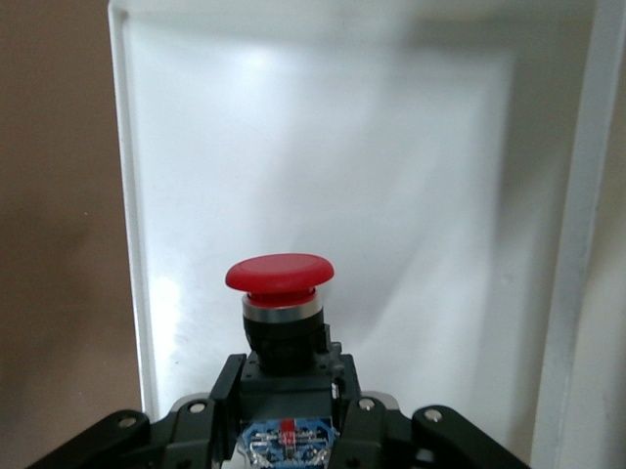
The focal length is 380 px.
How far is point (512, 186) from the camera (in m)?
0.185
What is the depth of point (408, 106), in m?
0.176
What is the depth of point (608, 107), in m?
0.176
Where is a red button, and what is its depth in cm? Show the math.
Location: (277, 280)
Edge pixels: (230, 286), (332, 273)
Apparent span = sqrt((332 - 230)^2 + (286 - 273)^2) = 103 px
Actual span ≈ 3.7 cm
Distance from the camera = focal length * actual span / apparent span = 380 * 3.7 / 103 = 13.7 cm
